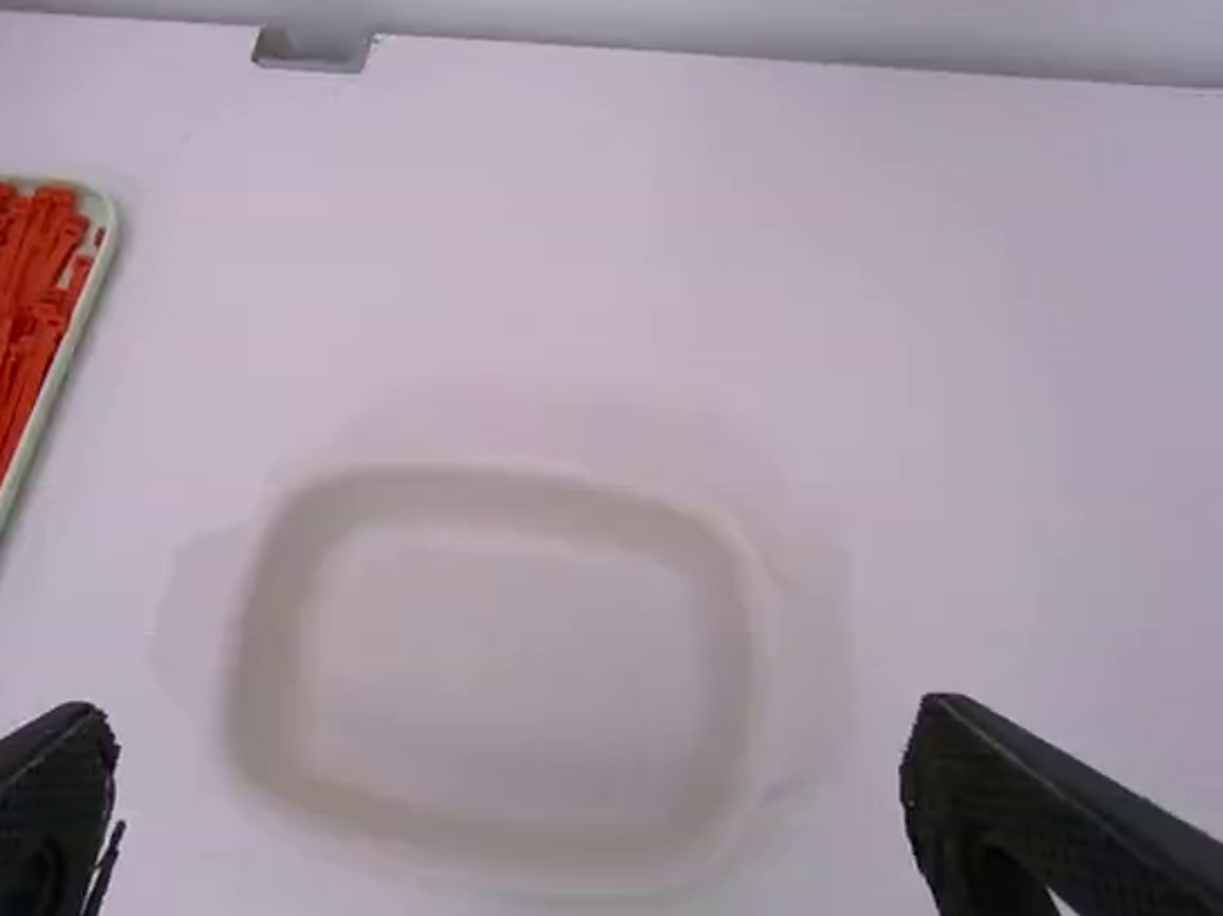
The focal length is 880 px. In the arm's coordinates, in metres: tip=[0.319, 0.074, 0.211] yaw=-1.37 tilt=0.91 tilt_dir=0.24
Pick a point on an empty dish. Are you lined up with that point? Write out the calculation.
Empty dish: pixel (507, 491)
Spot straight below the gripper: (553, 821)
Error right in the image ≈ -0.015 m
Error up in the image ≈ 0.118 m
Image right, in the arm's axes = (cos(yaw), sin(yaw)) = (cos(-1.37), sin(-1.37)) = (0.199, -0.980)
Image up, in the arm's axes = (-sin(yaw), cos(yaw)) = (0.980, 0.199)
Move = error right × image right + error up × image up = -0.015 × (0.199, -0.980) + 0.118 × (0.980, 0.199) = (0.113, 0.038) m
Target = tip + move = (0.319, 0.074) + (0.113, 0.038) = (0.432, 0.112) m
Length of the move = √(0.113² + 0.038²) = 0.119 m
Lined up (within 0.02 m)? 0.119 ≥ 0.02, so no
